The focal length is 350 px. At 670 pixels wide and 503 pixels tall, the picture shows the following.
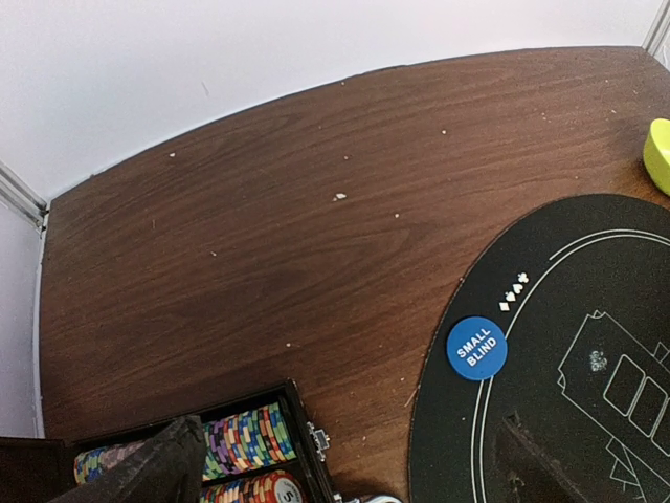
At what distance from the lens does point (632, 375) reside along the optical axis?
222 millimetres

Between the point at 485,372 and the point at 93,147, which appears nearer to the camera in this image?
the point at 485,372

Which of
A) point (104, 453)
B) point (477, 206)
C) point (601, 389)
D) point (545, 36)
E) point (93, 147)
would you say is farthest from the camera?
point (545, 36)

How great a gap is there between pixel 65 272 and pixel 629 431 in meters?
0.575

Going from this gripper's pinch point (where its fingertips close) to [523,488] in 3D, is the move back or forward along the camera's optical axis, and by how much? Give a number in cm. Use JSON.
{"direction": "back", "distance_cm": 3.4}

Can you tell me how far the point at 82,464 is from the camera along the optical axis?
7.22 inches

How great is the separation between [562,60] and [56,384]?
78.6cm

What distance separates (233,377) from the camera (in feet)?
0.835

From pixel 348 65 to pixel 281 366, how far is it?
14.19 inches

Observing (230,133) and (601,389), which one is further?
(230,133)

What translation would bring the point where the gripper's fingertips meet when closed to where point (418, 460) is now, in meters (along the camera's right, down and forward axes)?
(0.050, 0.086, 0.123)

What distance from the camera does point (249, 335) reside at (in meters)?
0.269

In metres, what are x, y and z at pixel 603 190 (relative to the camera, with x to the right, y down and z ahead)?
(0.281, -0.078, 0.307)

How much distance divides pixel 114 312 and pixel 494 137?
0.429 m

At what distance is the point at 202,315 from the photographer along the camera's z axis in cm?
27.9

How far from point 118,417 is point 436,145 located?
399 mm

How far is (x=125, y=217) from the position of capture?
1.097 ft

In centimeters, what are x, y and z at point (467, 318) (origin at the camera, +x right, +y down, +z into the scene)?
(9.4, 4.3, 25.8)

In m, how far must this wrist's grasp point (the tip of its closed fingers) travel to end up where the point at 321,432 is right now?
0.128

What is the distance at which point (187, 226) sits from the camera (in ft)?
1.051

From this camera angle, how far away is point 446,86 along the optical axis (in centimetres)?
38.8

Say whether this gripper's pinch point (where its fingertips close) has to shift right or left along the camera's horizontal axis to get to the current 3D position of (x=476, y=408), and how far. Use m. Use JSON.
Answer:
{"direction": "right", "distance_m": 0.095}

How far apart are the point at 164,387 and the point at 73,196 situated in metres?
0.299

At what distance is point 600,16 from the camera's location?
0.398 meters

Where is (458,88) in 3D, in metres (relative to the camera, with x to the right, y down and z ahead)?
(0.140, -0.214, 0.385)

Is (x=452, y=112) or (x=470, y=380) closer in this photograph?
(x=470, y=380)

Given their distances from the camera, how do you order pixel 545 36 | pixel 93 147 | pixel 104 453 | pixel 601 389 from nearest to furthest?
pixel 104 453, pixel 601 389, pixel 93 147, pixel 545 36
